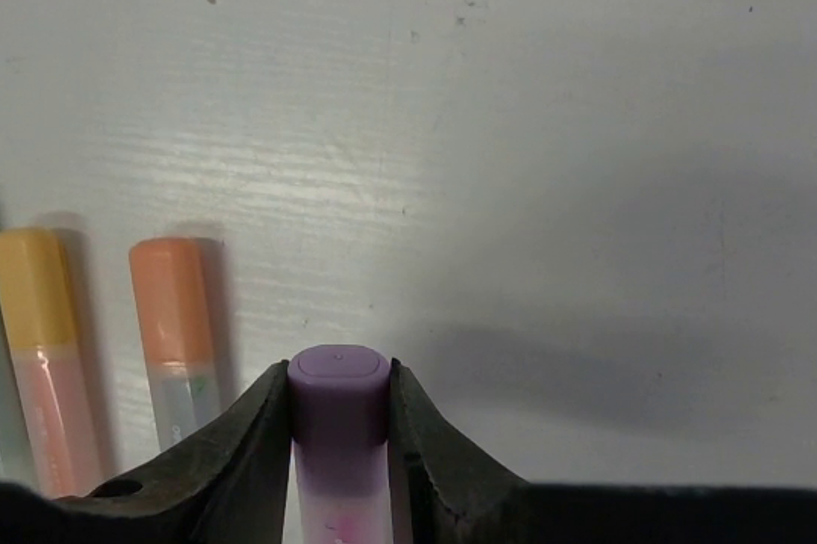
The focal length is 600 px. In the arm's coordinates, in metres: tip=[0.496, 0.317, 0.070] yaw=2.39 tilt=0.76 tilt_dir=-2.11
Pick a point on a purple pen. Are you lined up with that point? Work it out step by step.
Purple pen: at (338, 383)
Going straight down, the gripper lands at: (340, 379)
Offset right in the picture ≈ 0.003 m
Offset up in the picture ≈ 0.004 m
Picture right, in the arm's axes = (cos(yaw), sin(yaw)) = (cos(2.39), sin(2.39)) = (-0.731, 0.683)
Picture up, in the arm's axes = (-sin(yaw), cos(yaw)) = (-0.683, -0.731)
Move = offset right · picture right + offset up · picture up = 0.003 · (-0.731, 0.683) + 0.004 · (-0.683, -0.731) = (-0.005, -0.001) m
Goal = tip + move = (0.496, 0.317) + (-0.005, -0.001) = (0.491, 0.316) m
Length of the move = √((-0.005)² + (-0.001)²) = 0.005 m
Lined up (within 0.02 m)? 0.005 < 0.02, so yes
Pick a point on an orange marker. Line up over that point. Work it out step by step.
Orange marker: at (27, 256)
Going straight down, the gripper lands at: (340, 379)
Offset right in the picture ≈ -0.116 m
Offset up in the picture ≈ 0.029 m
Picture right, in the arm's axes = (cos(yaw), sin(yaw)) = (cos(2.39), sin(2.39)) = (-0.731, 0.683)
Picture up, in the arm's axes = (-sin(yaw), cos(yaw)) = (-0.683, -0.731)
Move = offset right · picture right + offset up · picture up = -0.116 · (-0.731, 0.683) + 0.029 · (-0.683, -0.731) = (0.065, -0.100) m
Goal = tip + move = (0.496, 0.317) + (0.065, -0.100) = (0.561, 0.217) m
Length of the move = √(0.065² + (-0.100)²) = 0.119 m
Already lined up (within 0.02 m)? 0.119 ≥ 0.02, so no
